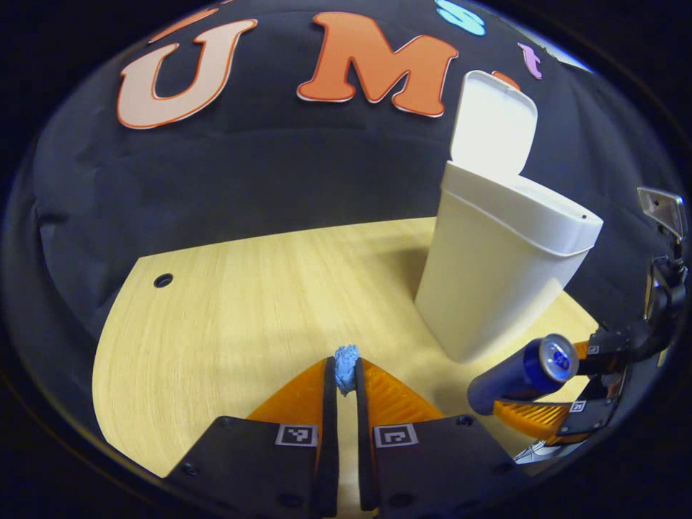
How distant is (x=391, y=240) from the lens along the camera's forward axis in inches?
24.09

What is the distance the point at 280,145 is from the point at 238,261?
1.026ft

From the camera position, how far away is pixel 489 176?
0.297m

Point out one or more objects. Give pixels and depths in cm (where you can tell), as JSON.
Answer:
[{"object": "light wooden table", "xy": [228, 324], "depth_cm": 38.8}, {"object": "blue pop can", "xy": [523, 373]}, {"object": "small blue crumpled paper", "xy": [347, 362], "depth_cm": 13.1}, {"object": "white desktop bin", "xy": [502, 267], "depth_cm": 21.0}]

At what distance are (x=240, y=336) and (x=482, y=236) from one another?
1.388ft

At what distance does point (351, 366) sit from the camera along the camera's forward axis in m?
0.128

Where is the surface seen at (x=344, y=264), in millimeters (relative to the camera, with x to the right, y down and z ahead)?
(-4, 14, 536)

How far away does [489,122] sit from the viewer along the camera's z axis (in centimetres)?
23.5

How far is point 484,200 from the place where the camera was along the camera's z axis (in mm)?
214

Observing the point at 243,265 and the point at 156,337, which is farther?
the point at 243,265

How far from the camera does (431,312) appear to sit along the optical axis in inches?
14.85

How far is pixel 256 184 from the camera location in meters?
0.432

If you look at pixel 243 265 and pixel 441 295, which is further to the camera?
pixel 243 265

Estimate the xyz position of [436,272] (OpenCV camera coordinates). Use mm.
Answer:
(143, 23, 346)

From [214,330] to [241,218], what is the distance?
0.283 meters

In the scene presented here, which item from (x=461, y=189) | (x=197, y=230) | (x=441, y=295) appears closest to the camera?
(x=461, y=189)

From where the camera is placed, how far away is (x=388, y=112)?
407 mm

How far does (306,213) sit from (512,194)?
0.446 metres
